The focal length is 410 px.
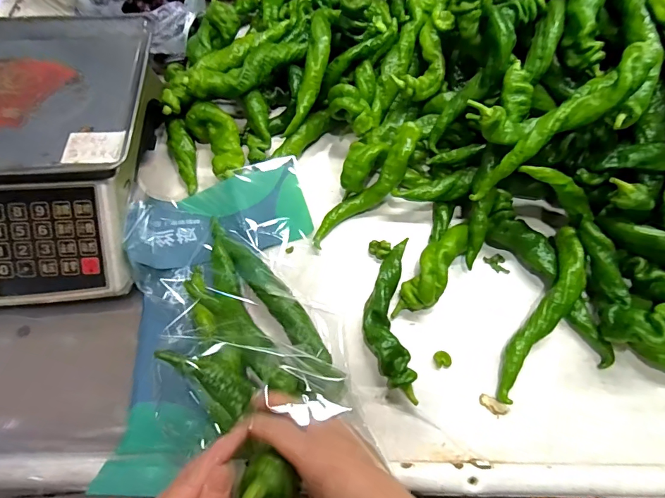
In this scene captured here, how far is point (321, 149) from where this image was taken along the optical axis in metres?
0.566

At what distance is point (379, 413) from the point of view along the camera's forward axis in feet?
1.367

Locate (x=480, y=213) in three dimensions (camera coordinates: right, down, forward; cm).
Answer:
(16.5, -4.0, 45.7)

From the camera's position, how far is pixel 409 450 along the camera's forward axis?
1.316 feet

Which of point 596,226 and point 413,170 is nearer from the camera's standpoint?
point 596,226

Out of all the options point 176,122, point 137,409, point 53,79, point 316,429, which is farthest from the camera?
point 176,122

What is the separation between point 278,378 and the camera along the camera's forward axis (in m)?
0.393

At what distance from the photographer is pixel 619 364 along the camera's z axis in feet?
1.434

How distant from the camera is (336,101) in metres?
0.501

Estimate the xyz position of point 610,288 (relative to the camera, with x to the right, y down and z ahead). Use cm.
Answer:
(29.5, 4.2, 43.6)

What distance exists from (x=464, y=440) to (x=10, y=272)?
499mm

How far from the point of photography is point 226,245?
46.9 centimetres

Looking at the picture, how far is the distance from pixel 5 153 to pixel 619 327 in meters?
0.638

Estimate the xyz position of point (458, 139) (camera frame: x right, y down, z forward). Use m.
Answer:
(0.163, -0.142, 0.527)

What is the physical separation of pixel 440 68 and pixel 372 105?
95 mm

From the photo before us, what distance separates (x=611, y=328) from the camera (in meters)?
0.413

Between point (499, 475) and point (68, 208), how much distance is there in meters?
0.491

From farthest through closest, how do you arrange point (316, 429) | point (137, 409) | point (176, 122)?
point (176, 122), point (137, 409), point (316, 429)

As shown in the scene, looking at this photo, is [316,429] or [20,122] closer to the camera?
[316,429]

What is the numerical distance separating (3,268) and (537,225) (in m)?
0.608

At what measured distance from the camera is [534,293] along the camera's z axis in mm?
478

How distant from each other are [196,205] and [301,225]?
0.136 meters

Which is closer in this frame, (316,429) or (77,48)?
(316,429)
